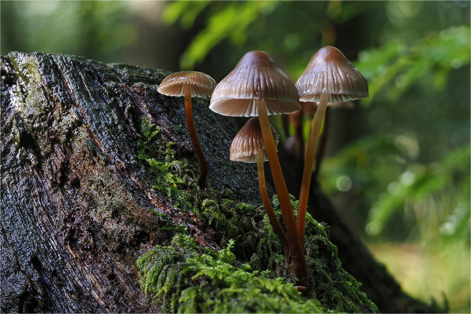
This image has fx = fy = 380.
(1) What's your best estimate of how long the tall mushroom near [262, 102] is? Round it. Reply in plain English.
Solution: I make the tall mushroom near [262, 102] about 0.08 metres.
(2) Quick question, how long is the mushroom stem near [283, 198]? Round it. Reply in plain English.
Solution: About 0.07 metres.
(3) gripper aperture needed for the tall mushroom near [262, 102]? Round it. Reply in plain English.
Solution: The tall mushroom near [262, 102]: about 0.03 metres.
